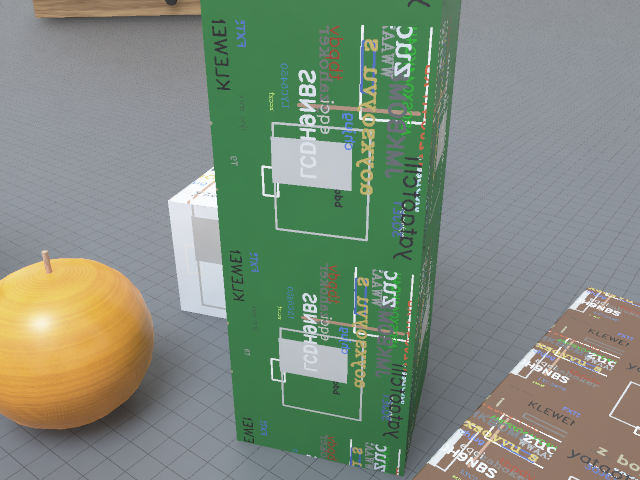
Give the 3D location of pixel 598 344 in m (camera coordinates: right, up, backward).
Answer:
(0.110, -0.041, -0.247)

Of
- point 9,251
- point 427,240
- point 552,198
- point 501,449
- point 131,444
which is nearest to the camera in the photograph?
point 501,449

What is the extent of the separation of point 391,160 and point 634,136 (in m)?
0.58

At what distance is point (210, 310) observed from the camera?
36.7 centimetres

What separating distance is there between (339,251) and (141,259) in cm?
24.8

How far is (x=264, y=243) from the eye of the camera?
229mm

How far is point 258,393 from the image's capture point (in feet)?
0.86

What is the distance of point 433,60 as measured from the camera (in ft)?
0.60

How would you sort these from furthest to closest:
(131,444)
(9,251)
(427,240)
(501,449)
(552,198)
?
(552,198), (9,251), (131,444), (427,240), (501,449)

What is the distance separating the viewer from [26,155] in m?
0.63

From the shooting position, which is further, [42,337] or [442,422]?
[442,422]

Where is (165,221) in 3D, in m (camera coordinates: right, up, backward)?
(-0.121, 0.014, -0.487)

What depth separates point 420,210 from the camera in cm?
20.6

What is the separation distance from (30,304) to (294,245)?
4.55 inches

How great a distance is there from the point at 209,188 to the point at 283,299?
137 mm

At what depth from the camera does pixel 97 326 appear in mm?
259

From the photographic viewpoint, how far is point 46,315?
0.829 feet

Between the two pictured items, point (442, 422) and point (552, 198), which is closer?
point (442, 422)

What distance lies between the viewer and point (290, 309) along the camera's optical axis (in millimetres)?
240

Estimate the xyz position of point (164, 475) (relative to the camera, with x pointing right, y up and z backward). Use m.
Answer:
(-0.066, -0.099, -0.264)

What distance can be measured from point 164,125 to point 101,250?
0.31m

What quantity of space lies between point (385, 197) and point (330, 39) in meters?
0.05

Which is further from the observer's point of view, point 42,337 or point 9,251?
point 9,251
